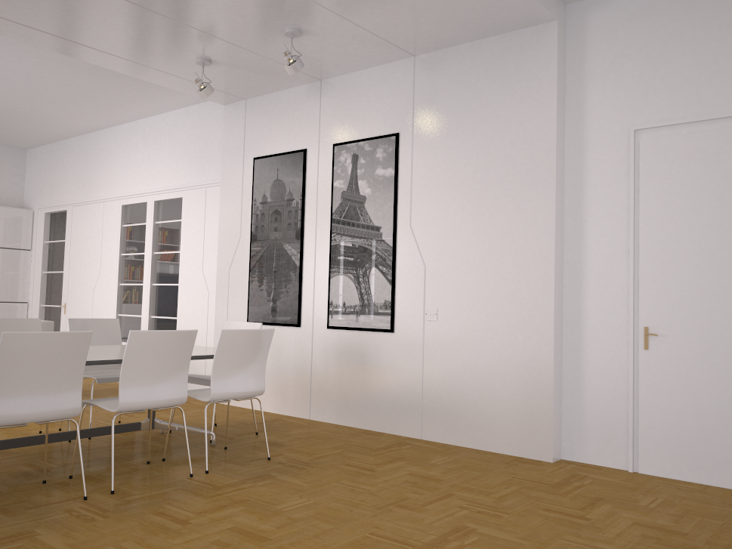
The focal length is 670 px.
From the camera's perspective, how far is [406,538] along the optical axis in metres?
3.23

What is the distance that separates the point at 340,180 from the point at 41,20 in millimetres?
2813

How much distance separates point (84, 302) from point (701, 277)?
8029 millimetres

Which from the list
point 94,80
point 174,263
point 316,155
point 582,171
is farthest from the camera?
point 174,263

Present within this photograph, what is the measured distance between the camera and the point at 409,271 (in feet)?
19.1

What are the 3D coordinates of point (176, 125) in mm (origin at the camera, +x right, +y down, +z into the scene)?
(-2380, -1868, 8376)

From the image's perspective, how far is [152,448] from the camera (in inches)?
197

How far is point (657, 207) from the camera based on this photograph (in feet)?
15.4

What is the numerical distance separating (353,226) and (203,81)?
7.25 feet

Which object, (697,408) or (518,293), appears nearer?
(697,408)

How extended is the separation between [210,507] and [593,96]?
12.8 ft

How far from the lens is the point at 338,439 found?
18.2 feet

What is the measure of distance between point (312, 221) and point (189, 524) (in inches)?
146

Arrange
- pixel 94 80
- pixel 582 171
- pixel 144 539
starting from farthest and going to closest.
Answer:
pixel 94 80
pixel 582 171
pixel 144 539

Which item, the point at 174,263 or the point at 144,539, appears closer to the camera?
the point at 144,539

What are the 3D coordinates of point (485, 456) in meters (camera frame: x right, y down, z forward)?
(0.90, 1.37, 5.07)

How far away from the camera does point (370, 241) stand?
6.08 metres

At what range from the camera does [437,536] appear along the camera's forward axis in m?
3.27

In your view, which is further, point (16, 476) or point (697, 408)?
point (697, 408)

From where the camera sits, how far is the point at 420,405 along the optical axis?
567 cm

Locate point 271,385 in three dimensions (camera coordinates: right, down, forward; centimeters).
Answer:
(-96, 113, 681)

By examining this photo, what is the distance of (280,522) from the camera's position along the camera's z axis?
11.2 feet

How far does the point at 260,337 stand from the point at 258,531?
1579 millimetres
